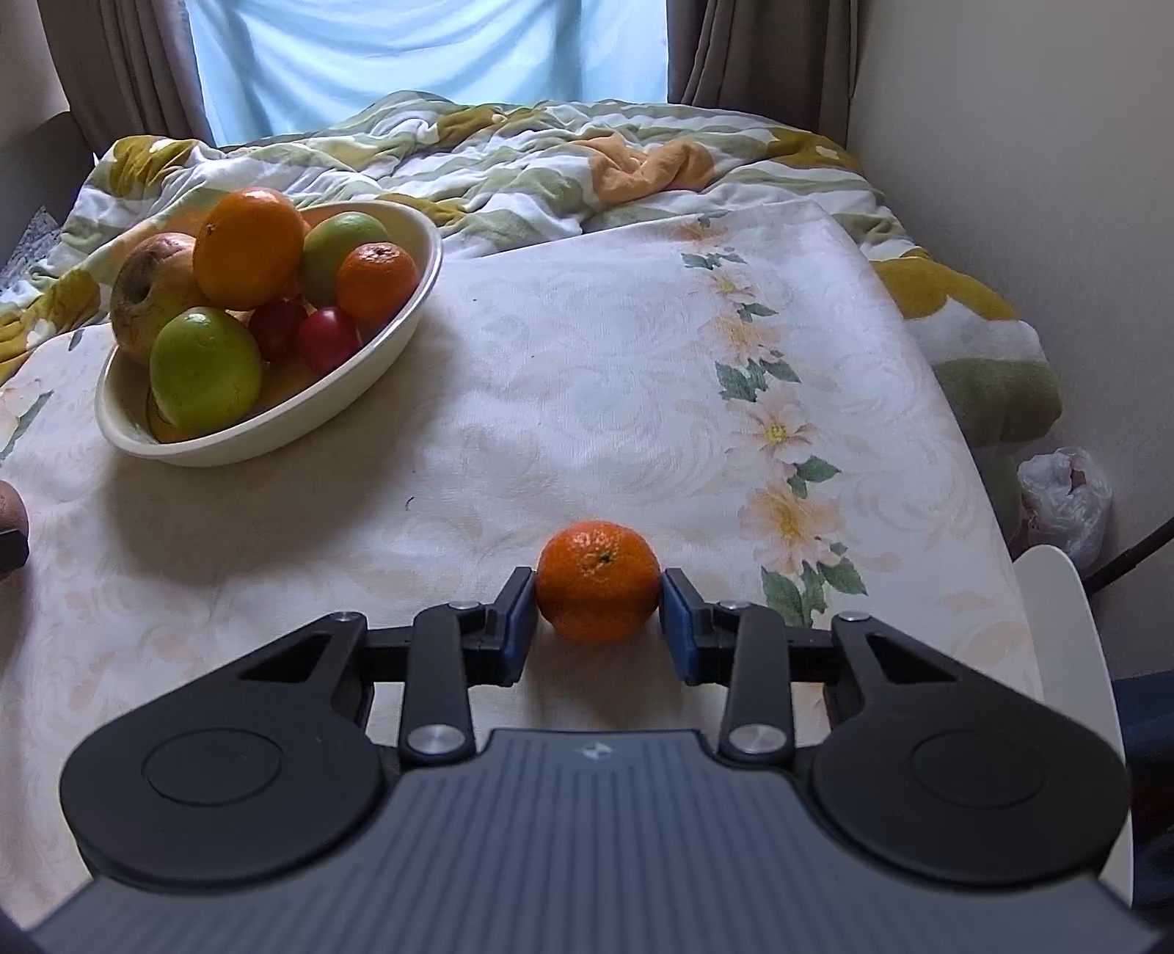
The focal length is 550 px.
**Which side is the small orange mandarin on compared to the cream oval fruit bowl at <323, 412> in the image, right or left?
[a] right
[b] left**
a

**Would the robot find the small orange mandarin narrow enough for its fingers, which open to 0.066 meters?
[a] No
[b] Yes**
b

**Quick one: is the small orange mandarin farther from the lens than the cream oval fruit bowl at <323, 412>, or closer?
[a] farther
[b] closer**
b

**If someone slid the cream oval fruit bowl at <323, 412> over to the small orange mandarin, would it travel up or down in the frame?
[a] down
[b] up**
a

